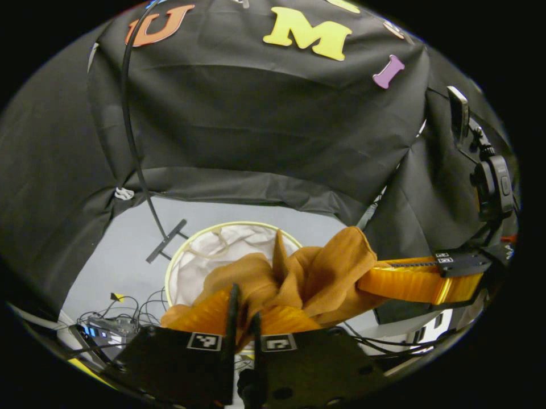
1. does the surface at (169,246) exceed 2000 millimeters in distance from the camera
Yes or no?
no
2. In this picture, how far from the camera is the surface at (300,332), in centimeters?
It's about 7.0 centimeters away.
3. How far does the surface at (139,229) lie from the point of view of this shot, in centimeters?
Roughly 77.9 centimeters.
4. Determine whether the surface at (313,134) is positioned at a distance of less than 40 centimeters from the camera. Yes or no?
no
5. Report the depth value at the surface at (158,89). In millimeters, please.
Looks like 455 millimeters.
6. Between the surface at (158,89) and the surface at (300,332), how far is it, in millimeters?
817 millimeters
